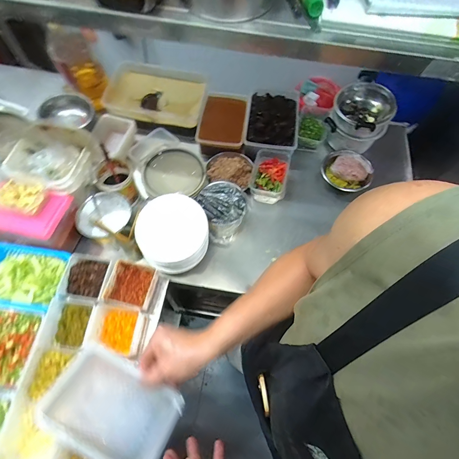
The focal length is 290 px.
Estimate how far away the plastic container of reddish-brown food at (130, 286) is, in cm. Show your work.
Edges: (109, 278), (166, 292)
Actual size ~ 16.4 cm
Size in the image = sqrt((166 - 109)**2 + (292 - 278)**2) = 59 px
Depth = focal length * actual size / size in the image = 290 * 16.4 / 59 = 80.6 cm
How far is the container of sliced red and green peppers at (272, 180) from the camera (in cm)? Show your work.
Edges: (274, 149), (264, 203)
Actual size ~ 19.3 cm
Size in the image = sqrt((274 - 264)**2 + (203 - 149)**2) = 55 px
Depth = focal length * actual size / size in the image = 290 * 19.3 / 55 = 101.8 cm
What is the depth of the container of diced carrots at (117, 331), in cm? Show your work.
Edges: (88, 322), (142, 340)
Actual size ~ 14.8 cm
Size in the image = sqrt((142 - 88)**2 + (340 - 322)**2) = 57 px
Depth = focal length * actual size / size in the image = 290 * 14.8 / 57 = 75.3 cm
